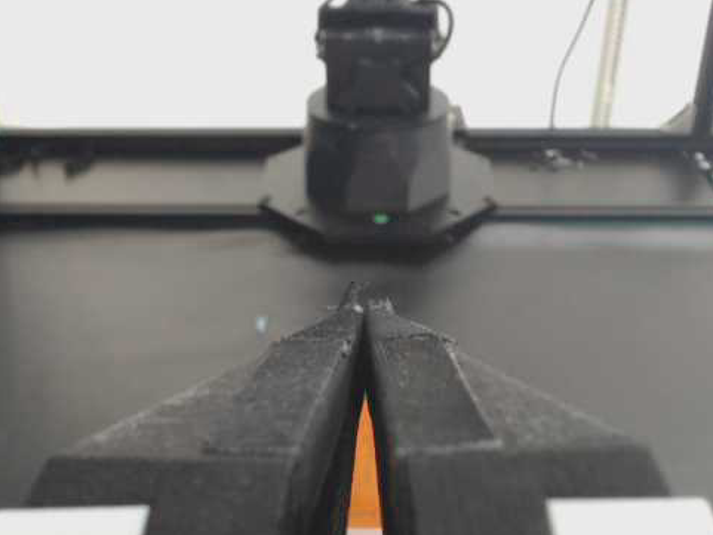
What's the camera depth reading for the spot at pixel 608,347? In cm, please. Just the number.
65.4

Which of these two is further from the camera: the spot at pixel 380,220, the spot at pixel 420,20?
spot at pixel 380,220

what's the real distance the spot at pixel 608,347 to the spot at pixel 165,351
In cm, please. Just the number.
30.7

What depth would a depth sensor at the camera report for the spot at pixel 67,297? In cm, please. Just the number.
71.5

